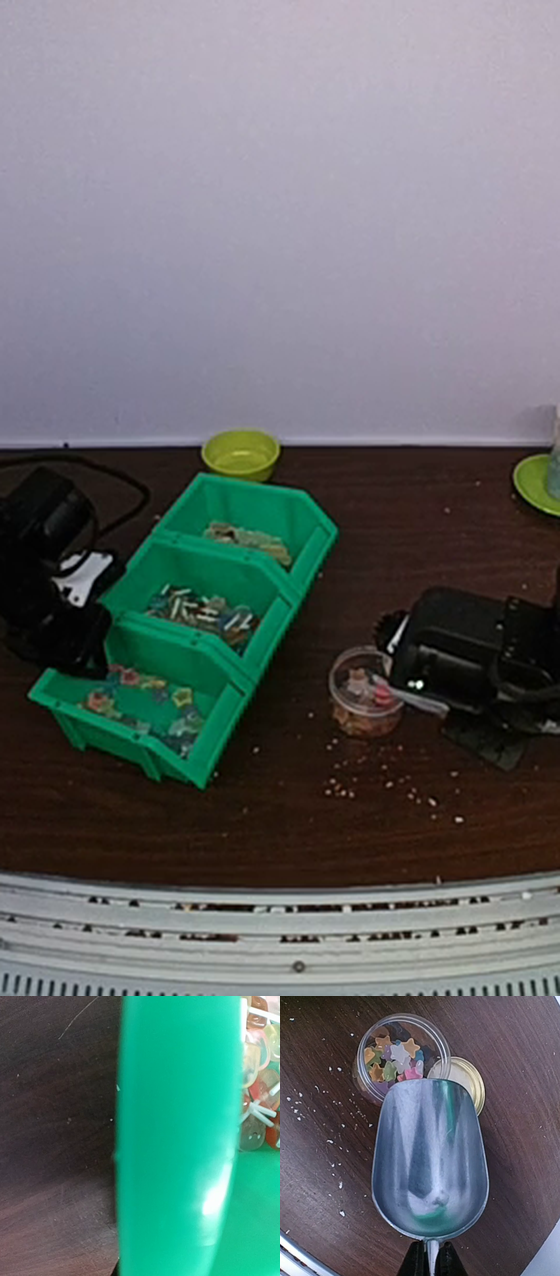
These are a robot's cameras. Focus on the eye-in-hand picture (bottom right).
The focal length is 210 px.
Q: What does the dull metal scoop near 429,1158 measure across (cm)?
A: In reality, the dull metal scoop near 429,1158 is 6 centimetres wide.
